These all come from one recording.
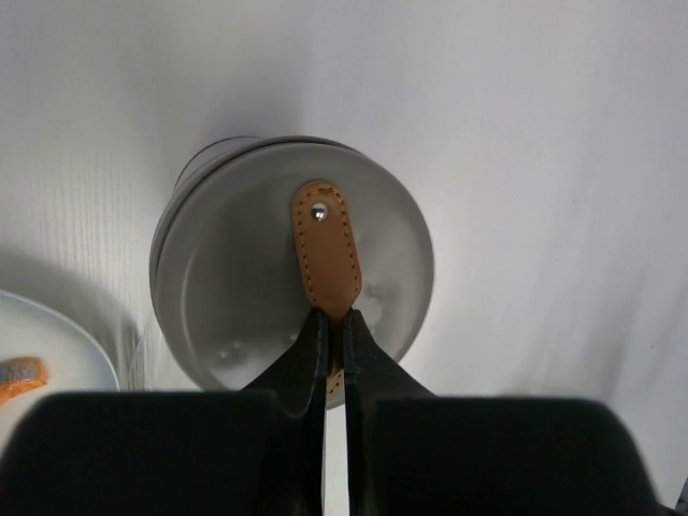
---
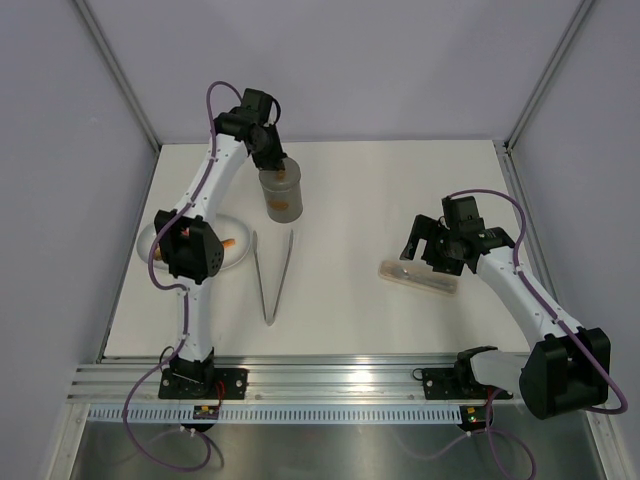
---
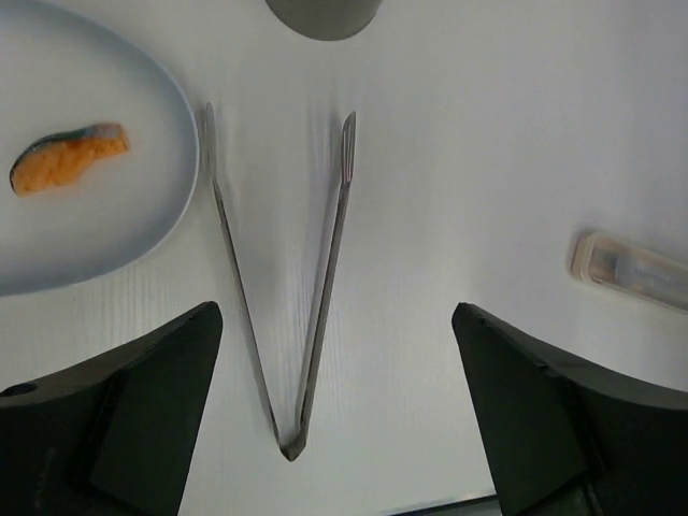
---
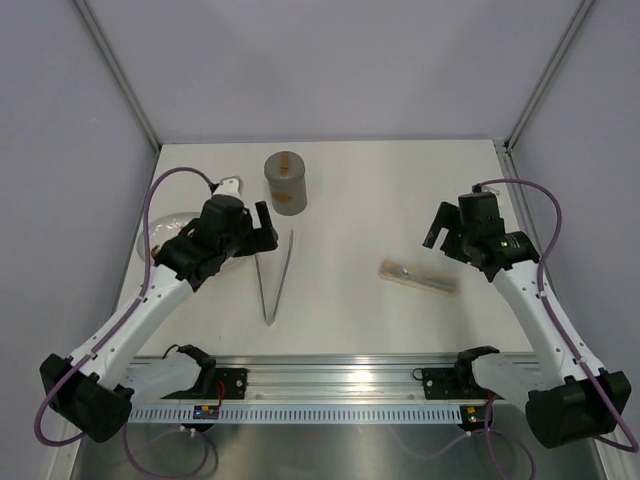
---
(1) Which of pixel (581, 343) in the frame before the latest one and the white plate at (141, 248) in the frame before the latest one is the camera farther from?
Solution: I'd go with pixel (581, 343) in the frame before the latest one.
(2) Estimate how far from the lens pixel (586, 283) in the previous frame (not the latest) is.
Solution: Looks like 15.7 in.
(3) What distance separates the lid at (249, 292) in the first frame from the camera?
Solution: Maybe 5.7 in.
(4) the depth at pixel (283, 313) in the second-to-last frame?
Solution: Roughly 13.2 in.
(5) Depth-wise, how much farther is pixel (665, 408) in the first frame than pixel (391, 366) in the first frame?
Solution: Depth difference is 18.2 in.
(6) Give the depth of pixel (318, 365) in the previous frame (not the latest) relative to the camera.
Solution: About 13.5 in from the camera.
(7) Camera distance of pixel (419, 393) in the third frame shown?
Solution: That's 14.6 in.
